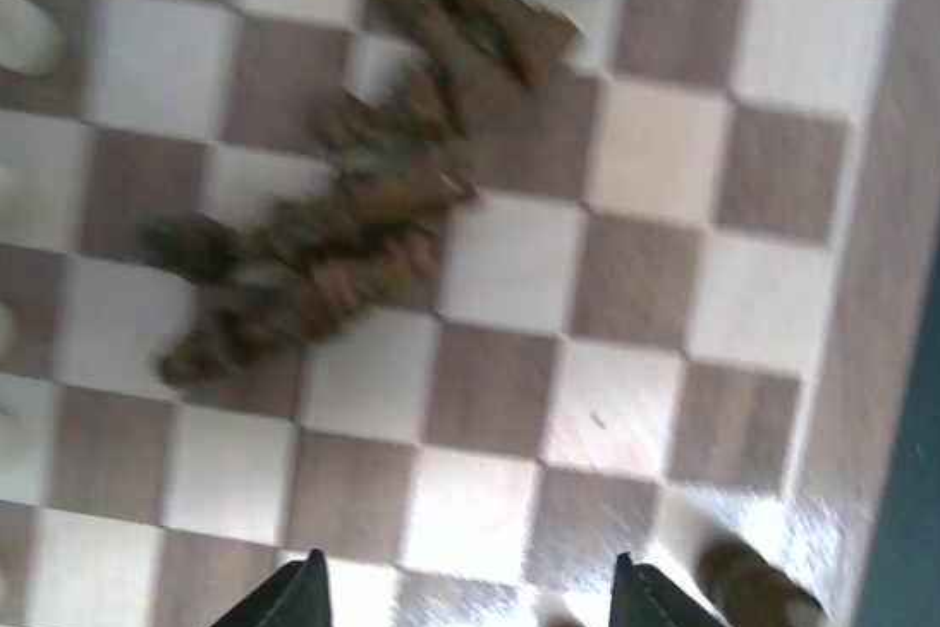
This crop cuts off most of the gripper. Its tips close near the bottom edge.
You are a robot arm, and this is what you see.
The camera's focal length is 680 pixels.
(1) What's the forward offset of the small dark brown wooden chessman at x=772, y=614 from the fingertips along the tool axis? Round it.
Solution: Roughly 3 cm
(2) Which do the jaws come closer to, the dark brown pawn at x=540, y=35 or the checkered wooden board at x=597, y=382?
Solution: The checkered wooden board
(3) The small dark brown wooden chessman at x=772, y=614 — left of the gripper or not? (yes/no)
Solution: No
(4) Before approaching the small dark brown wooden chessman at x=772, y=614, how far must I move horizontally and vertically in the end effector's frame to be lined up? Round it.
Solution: 6 cm right; 3 cm down
